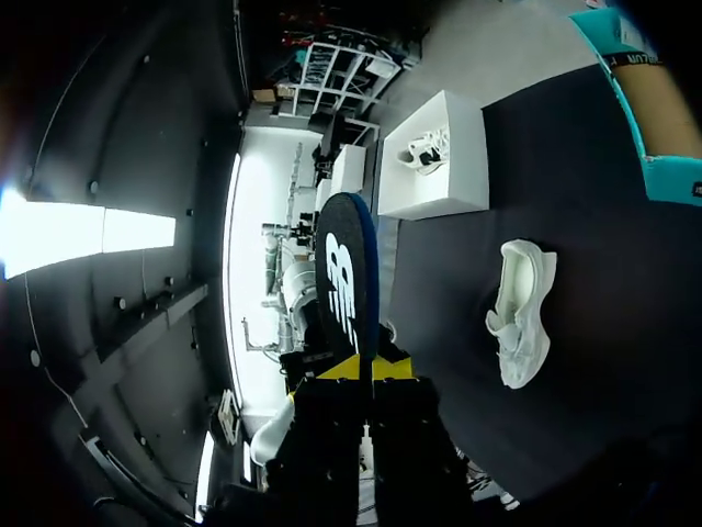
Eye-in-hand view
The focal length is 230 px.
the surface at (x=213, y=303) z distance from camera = 4.1 metres
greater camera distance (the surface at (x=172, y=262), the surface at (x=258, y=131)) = The surface at (x=258, y=131)
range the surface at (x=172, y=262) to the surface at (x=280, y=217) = 2.3 metres
